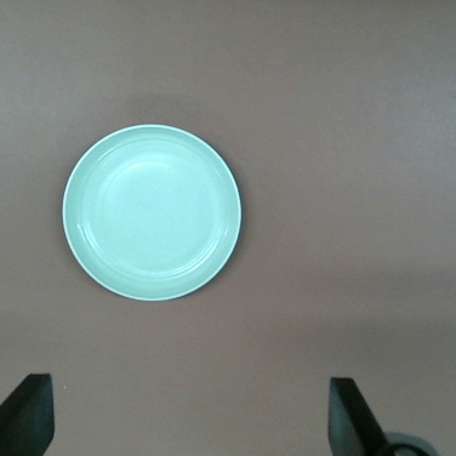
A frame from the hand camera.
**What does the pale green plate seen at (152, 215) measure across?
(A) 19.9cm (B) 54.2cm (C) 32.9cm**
A

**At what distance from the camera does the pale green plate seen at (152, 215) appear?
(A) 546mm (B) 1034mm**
A

